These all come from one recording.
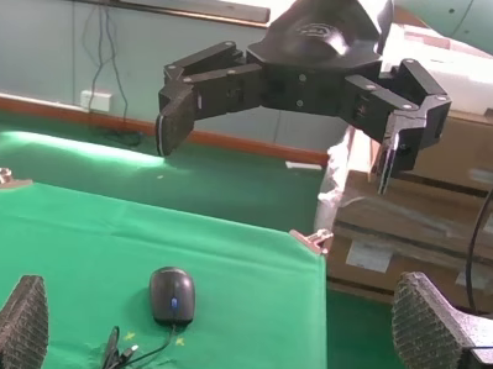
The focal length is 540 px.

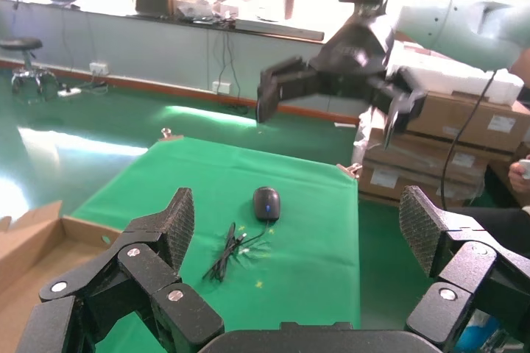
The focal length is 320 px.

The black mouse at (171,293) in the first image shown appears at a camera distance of 69 cm.
